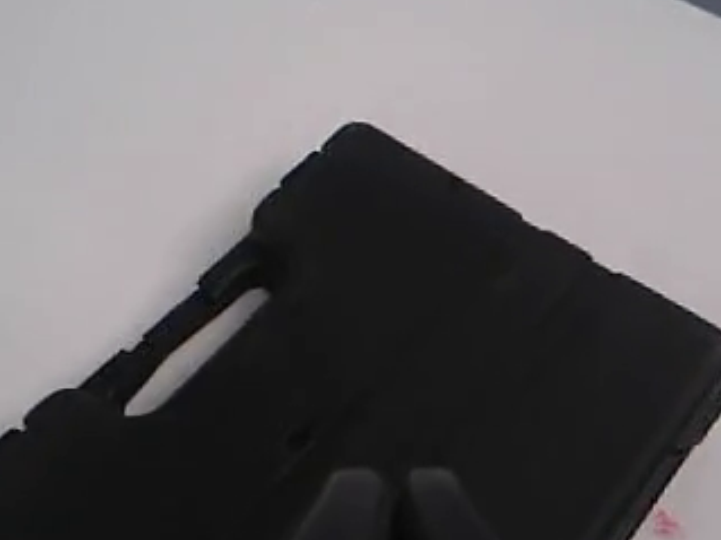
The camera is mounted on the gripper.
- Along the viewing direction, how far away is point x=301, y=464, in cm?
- roughly 43.5 cm
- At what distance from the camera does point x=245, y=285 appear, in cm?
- roughly 52.5 cm
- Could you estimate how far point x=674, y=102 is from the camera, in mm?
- roughly 611 mm
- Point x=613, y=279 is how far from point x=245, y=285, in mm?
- roughly 170 mm
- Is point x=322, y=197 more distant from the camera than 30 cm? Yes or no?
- yes
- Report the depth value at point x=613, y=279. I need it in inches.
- roughly 18.9 in
